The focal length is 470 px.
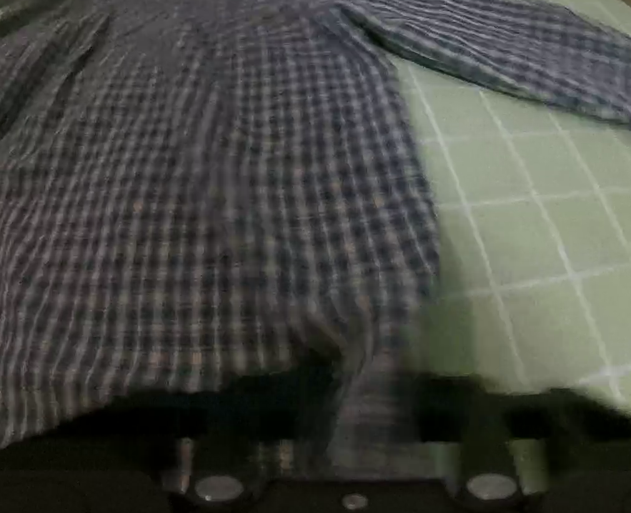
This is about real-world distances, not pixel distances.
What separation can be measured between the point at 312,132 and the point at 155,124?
0.286 ft

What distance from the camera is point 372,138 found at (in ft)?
0.71

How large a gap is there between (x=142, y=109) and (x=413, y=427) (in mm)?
234

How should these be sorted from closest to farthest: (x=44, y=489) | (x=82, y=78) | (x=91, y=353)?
1. (x=44, y=489)
2. (x=91, y=353)
3. (x=82, y=78)

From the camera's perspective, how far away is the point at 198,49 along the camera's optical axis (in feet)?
0.89

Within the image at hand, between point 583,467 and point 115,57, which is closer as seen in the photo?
point 583,467

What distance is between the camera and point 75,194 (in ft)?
0.70

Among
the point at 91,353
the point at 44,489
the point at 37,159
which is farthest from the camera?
the point at 37,159

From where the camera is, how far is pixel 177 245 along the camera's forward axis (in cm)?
19.2

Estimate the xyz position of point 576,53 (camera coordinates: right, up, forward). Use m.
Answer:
(0.175, 0.138, 0.258)

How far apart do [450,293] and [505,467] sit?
4.94 inches

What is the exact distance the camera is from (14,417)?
14.3cm

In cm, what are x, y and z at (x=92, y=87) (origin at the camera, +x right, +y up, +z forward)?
(-14.9, 10.9, 26.8)

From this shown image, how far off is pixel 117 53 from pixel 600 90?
325mm

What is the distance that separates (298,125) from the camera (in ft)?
0.76

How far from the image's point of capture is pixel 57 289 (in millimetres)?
177

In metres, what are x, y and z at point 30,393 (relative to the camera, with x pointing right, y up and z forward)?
(-0.109, -0.052, 0.148)

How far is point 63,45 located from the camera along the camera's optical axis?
29.9 centimetres

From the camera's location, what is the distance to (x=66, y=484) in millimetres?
54

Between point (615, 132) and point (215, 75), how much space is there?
246 mm

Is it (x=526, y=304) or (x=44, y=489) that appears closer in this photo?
(x=44, y=489)

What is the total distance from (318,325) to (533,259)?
98 mm
